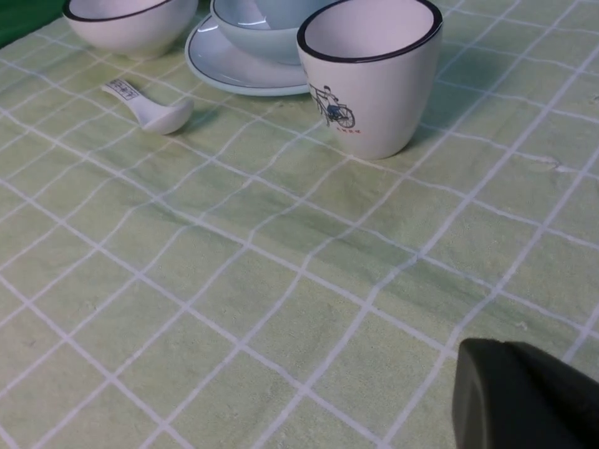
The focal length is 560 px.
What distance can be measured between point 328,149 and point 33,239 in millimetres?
190

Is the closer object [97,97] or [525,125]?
[525,125]

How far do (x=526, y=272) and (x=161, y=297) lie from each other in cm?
18.1

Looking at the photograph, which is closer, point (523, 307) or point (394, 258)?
point (523, 307)

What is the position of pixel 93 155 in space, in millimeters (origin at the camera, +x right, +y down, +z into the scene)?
(-144, -48, 394)

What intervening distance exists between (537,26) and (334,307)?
0.951 ft

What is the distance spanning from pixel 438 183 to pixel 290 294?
11.0cm

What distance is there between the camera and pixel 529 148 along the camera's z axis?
331 millimetres

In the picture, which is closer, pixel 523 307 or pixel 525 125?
pixel 523 307

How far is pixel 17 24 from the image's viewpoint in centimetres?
55.9

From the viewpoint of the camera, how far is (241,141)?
378mm

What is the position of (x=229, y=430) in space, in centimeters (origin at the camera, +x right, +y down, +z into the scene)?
(-2.9, 8.6, 23.4)

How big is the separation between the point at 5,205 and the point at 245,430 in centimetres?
24.1

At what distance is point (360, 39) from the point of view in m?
0.340

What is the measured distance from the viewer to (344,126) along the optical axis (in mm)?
320

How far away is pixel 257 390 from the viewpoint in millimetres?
245

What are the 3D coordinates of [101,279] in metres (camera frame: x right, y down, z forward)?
(-0.109, 0.030, 0.308)

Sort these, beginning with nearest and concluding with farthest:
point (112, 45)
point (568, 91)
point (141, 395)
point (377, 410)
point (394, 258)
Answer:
1. point (377, 410)
2. point (141, 395)
3. point (394, 258)
4. point (568, 91)
5. point (112, 45)

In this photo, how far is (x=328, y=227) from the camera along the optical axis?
310 mm

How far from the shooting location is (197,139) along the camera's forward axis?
1.281 feet

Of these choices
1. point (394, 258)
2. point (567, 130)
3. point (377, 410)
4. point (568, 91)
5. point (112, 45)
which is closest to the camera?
point (377, 410)

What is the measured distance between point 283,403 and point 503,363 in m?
0.161

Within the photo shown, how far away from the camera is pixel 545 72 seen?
382 millimetres
